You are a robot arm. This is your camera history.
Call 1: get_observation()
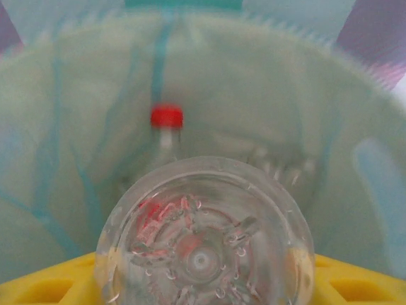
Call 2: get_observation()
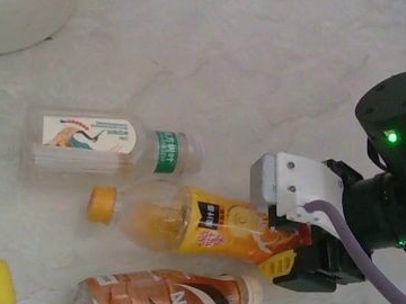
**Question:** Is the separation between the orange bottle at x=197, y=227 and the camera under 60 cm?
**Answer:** Yes

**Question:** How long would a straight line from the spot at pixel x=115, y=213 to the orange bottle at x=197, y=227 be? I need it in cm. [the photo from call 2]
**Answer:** 7.2 cm

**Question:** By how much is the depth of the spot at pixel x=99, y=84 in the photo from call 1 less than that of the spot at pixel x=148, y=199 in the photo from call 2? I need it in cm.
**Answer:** 18.9 cm

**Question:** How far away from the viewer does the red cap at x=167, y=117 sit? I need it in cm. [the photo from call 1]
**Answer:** 24.3 cm

